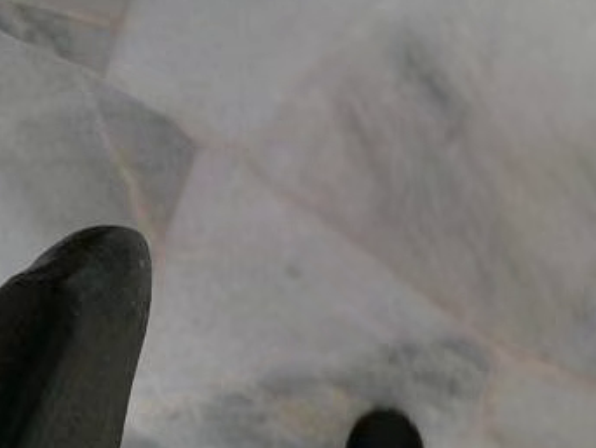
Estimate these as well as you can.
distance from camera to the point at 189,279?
70.1 cm
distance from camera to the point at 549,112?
68.5 cm
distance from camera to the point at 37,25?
75.5 cm
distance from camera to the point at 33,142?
74.2 cm
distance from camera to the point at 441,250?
67.7 cm
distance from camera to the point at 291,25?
71.6 cm
